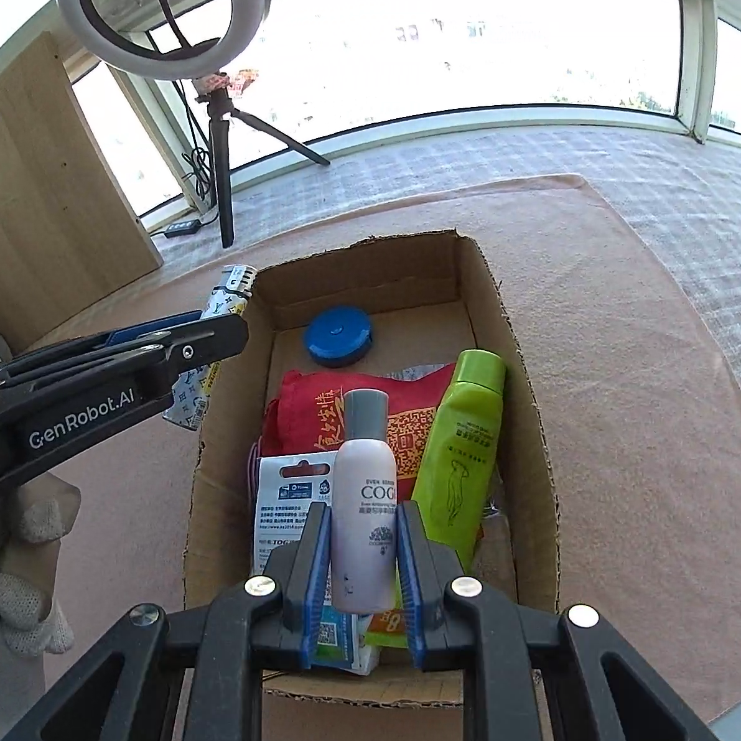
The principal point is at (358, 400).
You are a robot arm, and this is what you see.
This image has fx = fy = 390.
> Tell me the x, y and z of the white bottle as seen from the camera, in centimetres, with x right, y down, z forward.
0.0, 4.1, 10.6
